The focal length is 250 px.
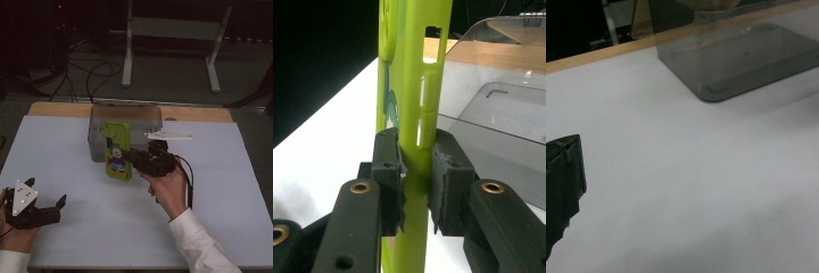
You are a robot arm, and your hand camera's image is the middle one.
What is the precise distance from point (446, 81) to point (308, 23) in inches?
33.78

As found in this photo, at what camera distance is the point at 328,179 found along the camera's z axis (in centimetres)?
35.4

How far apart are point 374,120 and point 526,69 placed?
0.773 ft

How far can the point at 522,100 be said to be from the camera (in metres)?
0.34

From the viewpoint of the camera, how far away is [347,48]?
3.645 feet

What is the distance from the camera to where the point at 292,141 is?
441 millimetres

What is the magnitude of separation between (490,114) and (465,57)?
8.3cm

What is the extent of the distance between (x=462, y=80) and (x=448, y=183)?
0.28 metres

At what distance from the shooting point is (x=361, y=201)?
6.0cm

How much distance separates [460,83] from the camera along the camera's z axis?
1.091ft

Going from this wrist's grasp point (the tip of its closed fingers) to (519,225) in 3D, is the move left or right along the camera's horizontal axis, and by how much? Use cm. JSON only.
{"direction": "right", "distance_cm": 2.6}

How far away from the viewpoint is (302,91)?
101.8cm

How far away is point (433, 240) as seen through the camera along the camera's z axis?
0.834 ft

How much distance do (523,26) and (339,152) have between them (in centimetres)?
30.1

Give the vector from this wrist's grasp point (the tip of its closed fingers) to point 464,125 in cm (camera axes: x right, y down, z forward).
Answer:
(7.5, -2.1, 23.2)

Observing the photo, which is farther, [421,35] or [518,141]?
[518,141]

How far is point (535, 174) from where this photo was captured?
271 millimetres

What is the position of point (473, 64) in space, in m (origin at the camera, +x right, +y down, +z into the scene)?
(0.086, -0.098, 0.345)

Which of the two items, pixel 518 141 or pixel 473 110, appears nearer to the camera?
pixel 518 141

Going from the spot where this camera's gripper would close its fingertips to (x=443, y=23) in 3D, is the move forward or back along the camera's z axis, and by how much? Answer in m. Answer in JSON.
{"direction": "back", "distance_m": 0.036}

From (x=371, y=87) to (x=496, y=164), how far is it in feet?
0.95

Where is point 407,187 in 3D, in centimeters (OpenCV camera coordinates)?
(-0.1, 1.7, 8.4)

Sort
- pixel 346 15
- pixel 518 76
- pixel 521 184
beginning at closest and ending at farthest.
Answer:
pixel 521 184, pixel 518 76, pixel 346 15

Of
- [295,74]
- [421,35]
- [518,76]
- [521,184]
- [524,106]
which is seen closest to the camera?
[421,35]

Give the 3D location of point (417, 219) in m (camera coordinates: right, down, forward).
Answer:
(0.003, 0.029, 0.086)

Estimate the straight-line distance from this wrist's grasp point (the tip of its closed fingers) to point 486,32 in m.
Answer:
0.27

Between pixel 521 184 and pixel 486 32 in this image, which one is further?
pixel 486 32
